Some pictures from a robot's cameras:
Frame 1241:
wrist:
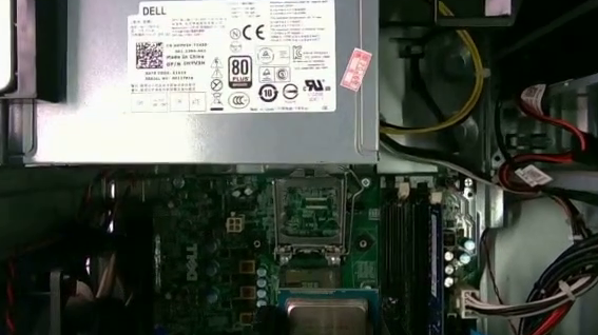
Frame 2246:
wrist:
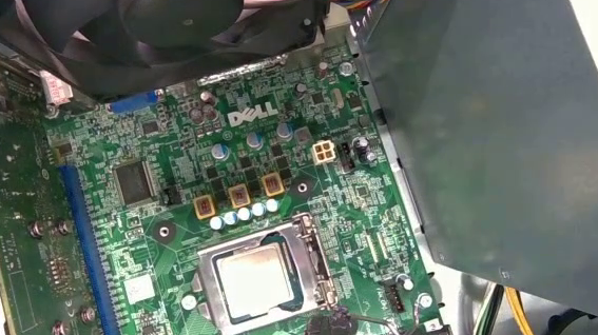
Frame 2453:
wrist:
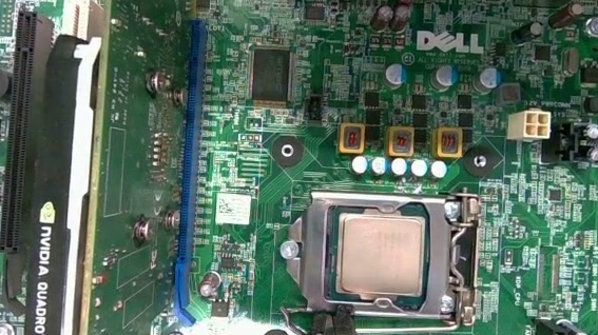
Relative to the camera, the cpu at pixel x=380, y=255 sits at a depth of sixteen centimetres.
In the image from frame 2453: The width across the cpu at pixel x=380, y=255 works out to three centimetres.
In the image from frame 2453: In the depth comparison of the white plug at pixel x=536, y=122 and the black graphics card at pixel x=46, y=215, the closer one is the black graphics card.
